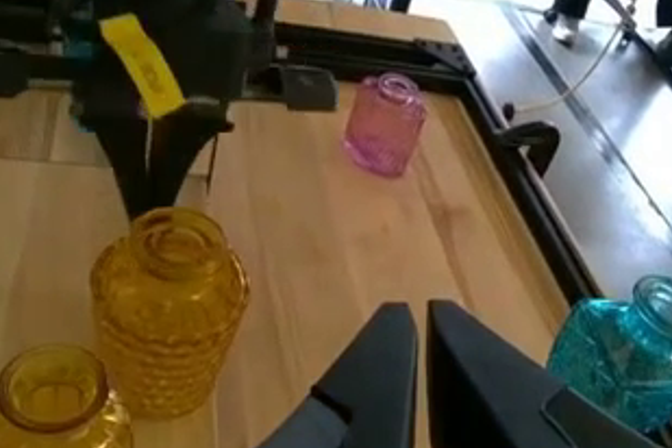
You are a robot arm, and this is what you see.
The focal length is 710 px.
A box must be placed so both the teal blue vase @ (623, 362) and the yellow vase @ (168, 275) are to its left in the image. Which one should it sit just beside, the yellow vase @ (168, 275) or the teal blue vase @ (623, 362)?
the teal blue vase
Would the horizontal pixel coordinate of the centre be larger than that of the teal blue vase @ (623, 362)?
no
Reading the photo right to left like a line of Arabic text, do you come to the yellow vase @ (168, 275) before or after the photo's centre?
after
